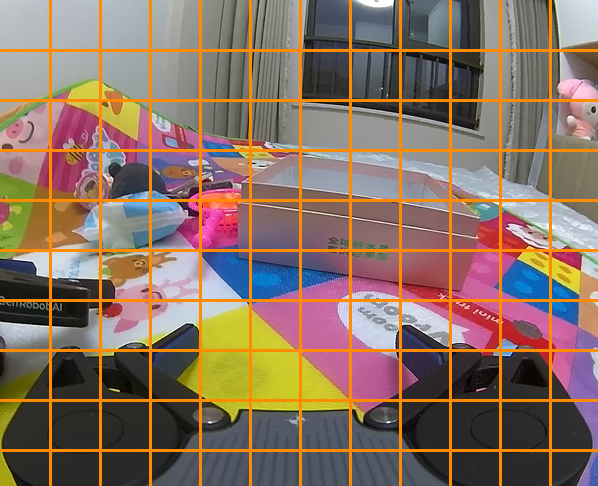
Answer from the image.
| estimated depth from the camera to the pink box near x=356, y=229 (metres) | 0.225 |
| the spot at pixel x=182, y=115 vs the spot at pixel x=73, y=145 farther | spot at pixel x=182, y=115 |
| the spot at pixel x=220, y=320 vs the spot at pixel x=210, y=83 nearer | spot at pixel x=220, y=320 |
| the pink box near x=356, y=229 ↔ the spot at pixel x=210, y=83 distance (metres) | 2.142 |
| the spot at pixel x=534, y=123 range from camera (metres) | 1.584 |
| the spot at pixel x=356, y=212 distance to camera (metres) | 0.222 |
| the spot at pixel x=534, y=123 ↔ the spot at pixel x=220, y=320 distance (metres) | 2.470 |
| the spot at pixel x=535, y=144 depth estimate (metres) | 1.629 |
